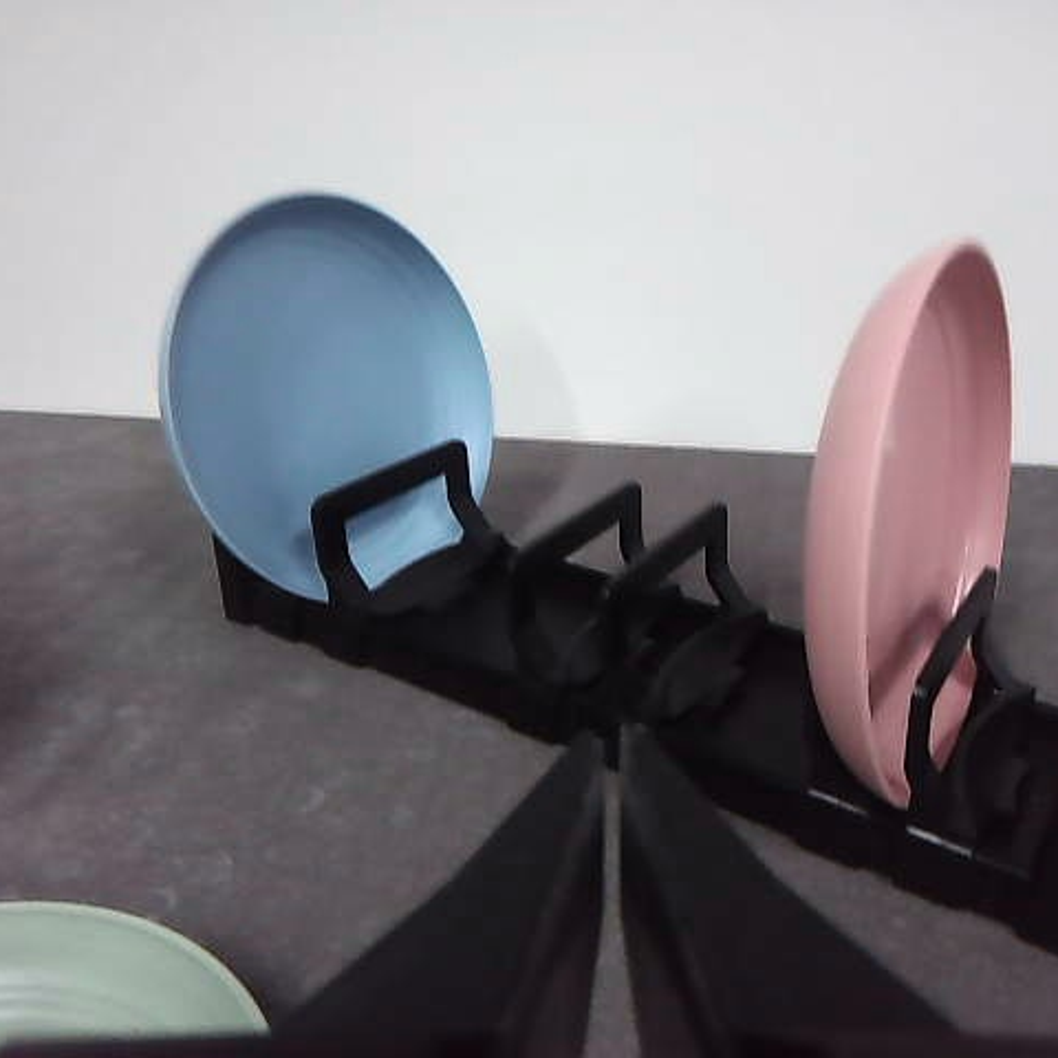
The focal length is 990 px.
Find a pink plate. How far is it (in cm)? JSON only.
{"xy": [909, 490], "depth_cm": 40.0}
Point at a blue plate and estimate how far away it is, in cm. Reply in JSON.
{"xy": [320, 353], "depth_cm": 50.7}
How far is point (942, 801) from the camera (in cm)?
34.2
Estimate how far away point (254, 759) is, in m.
0.406
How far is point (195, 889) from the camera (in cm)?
34.2
